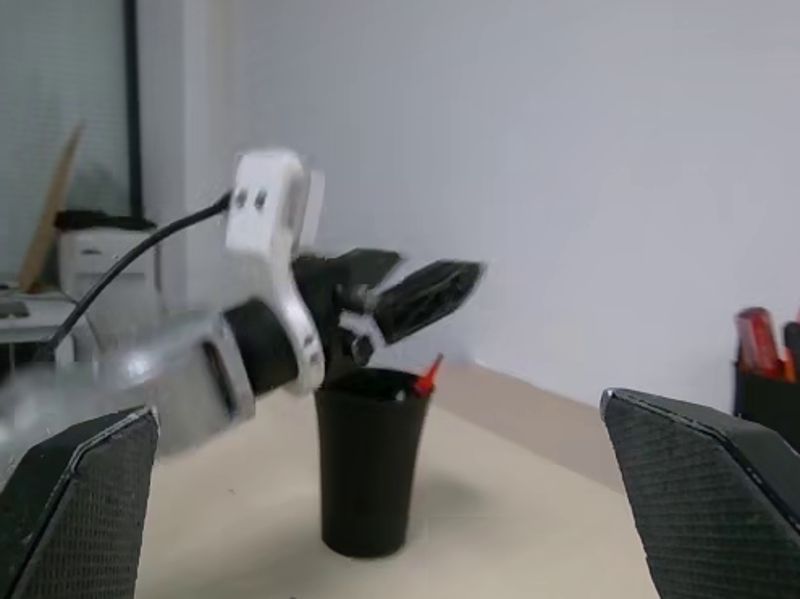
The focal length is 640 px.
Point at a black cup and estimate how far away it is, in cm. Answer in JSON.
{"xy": [362, 509], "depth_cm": 40.7}
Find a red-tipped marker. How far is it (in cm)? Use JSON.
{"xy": [427, 383], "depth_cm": 40.1}
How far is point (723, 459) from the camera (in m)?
0.072
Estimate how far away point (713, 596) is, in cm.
7.4
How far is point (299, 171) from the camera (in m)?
0.289
